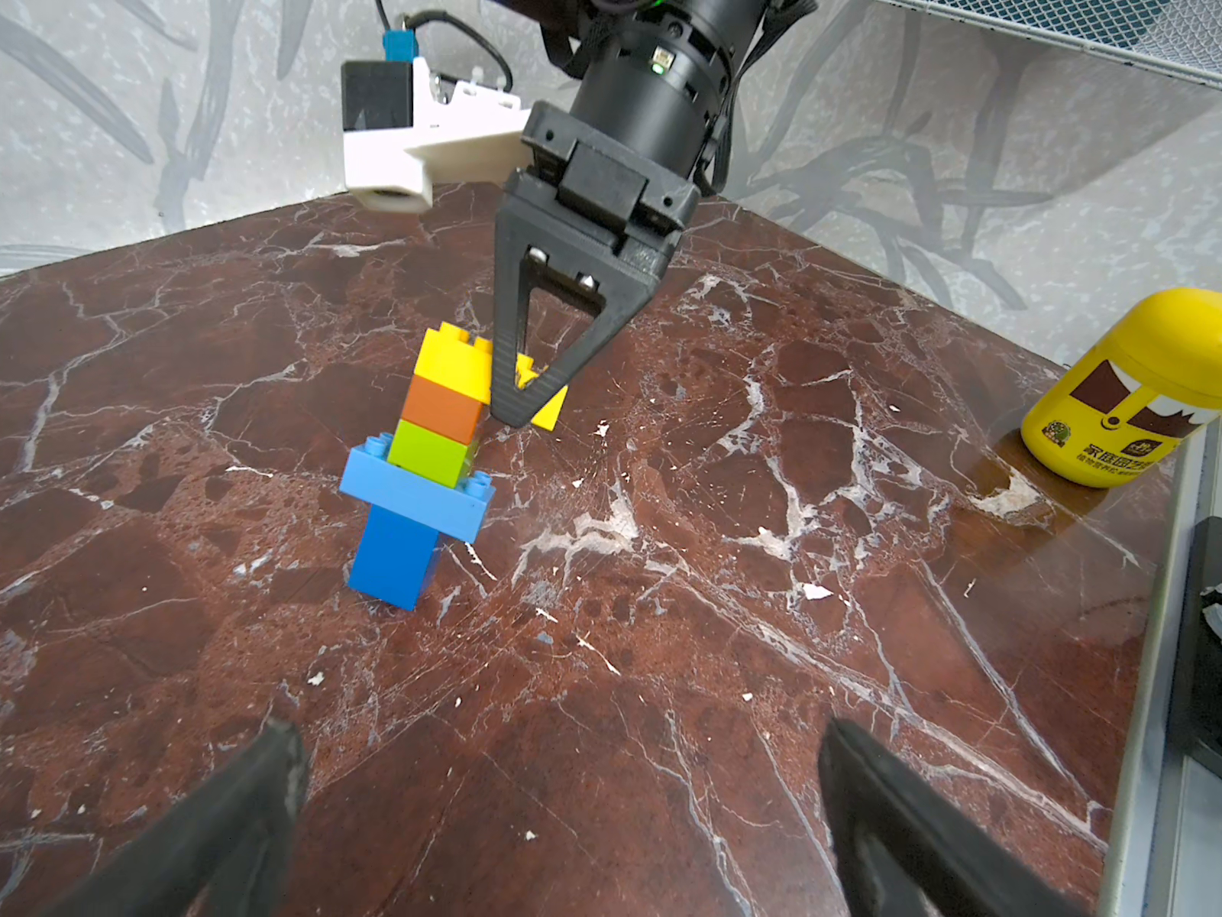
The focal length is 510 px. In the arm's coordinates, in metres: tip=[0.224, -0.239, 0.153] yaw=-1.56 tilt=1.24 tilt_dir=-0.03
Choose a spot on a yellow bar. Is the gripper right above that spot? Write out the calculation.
Yellow bar: pixel (457, 365)
Spot straight below the gripper: (521, 869)
Offset right in the image ≈ -0.039 m
Offset up in the image ≈ 0.146 m
Image right, in the arm's axes = (cos(yaw), sin(yaw)) = (cos(-1.56), sin(-1.56)) = (0.011, -1.000)
Image up, in the arm's axes = (-sin(yaw), cos(yaw)) = (1.000, 0.011)
Move = offset right × image right + offset up × image up = -0.039 × (0.011, -1.000) + 0.146 × (1.000, 0.011) = (0.146, 0.041) m
Goal = tip + move = (0.224, -0.239) + (0.146, 0.041) = (0.370, -0.198) m
Length of the move = √(0.146² + 0.041²) = 0.152 m
Lined up (within 0.02 m)? 0.152 ≥ 0.02, so no
